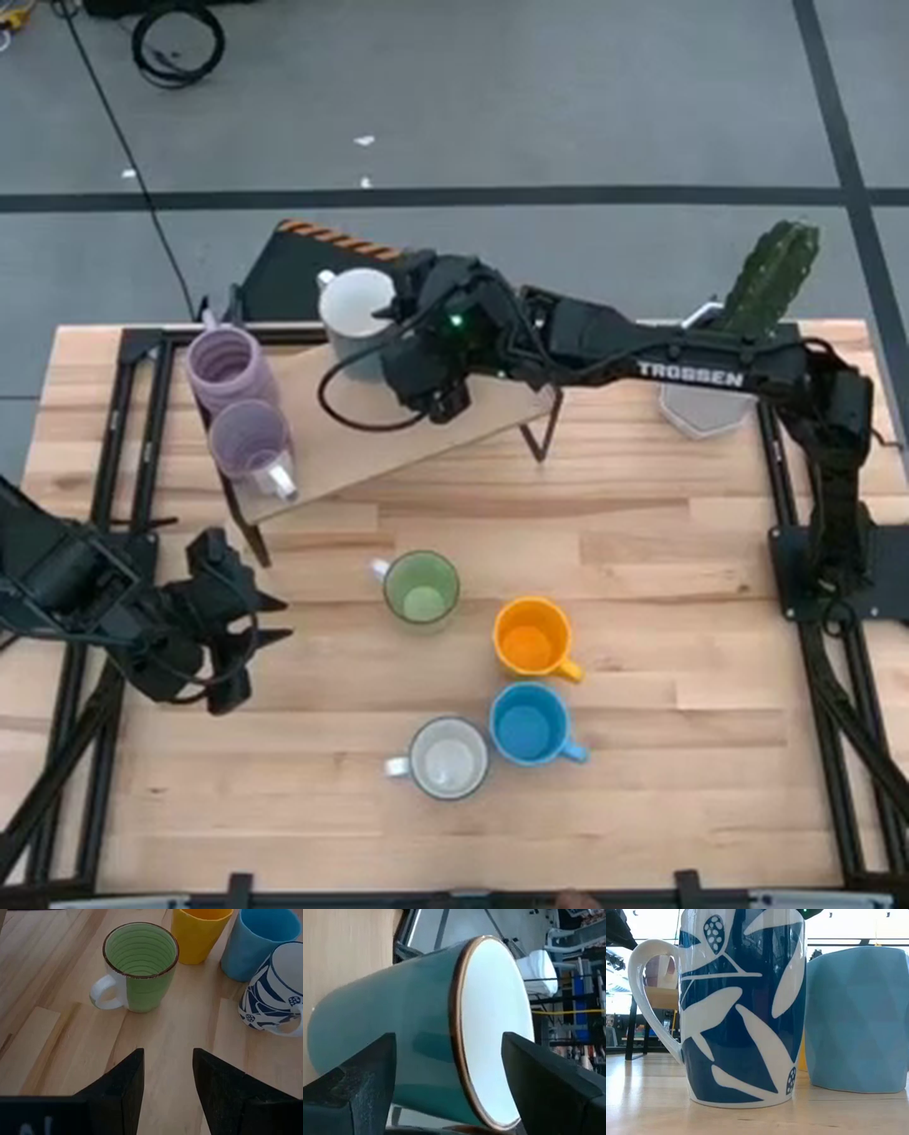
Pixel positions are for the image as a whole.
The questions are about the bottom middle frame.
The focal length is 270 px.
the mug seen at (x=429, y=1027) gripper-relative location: left 1.0 centimetres / up 0.5 centimetres / forward 0.3 centimetres
